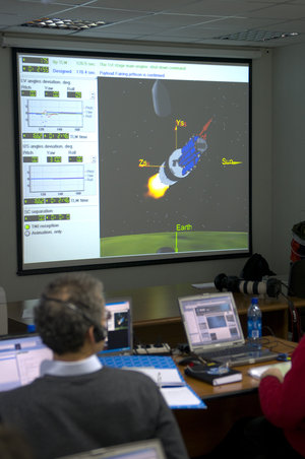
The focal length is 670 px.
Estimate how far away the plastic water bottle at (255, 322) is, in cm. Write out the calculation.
Endpoints: (254, 297), (254, 347)
Physical span ≈ 29.2 cm
Span in pixels = 347 - 297 = 50 px
Depth = focal length * physical span / span in pixels = 670 * 29.2 / 50 = 391.3 cm
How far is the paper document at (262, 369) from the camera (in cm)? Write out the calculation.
Endpoints: (248, 374), (290, 366)
Physical span ≈ 19.7 cm
Span in pixels = sqrt((290 - 248)^2 + (374 - 366)^2) = 43 px
Depth = focal length * physical span / span in pixels = 670 * 19.7 / 43 = 307.0 cm
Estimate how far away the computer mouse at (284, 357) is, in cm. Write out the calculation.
Endpoints: (276, 357), (290, 357)
Physical span ≈ 7.0 cm
Span in pixels = 290 - 276 = 14 px
Depth = focal length * physical span / span in pixels = 670 * 7.0 / 14 = 335.0 cm
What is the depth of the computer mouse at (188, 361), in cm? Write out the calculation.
Endpoints: (177, 363), (201, 361)
Physical span ≈ 11.5 cm
Span in pixels = sqrt((201 - 177)^2 + (363 - 361)^2) = 24 px
Depth = focal length * physical span / span in pixels = 670 * 11.5 / 24 = 321.0 cm
